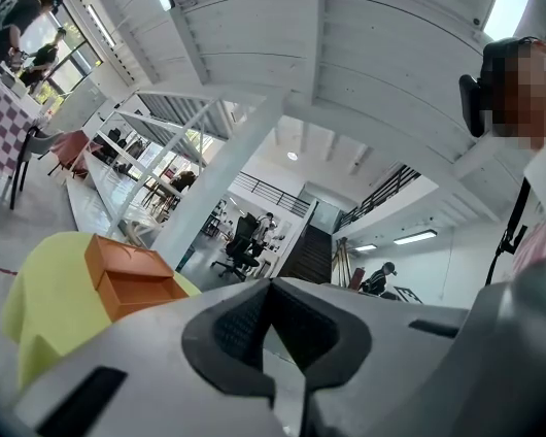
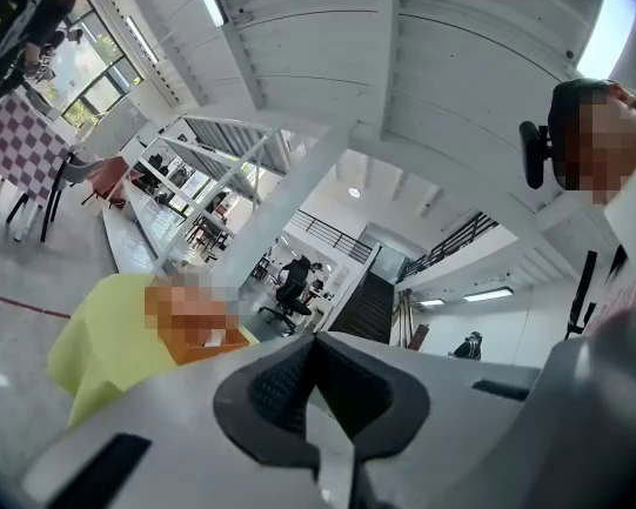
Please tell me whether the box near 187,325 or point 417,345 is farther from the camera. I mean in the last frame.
point 417,345
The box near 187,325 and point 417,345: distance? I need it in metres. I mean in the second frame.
3.53 meters
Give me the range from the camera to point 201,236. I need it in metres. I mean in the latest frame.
4.16 meters
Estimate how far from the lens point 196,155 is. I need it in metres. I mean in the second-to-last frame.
1.46 meters
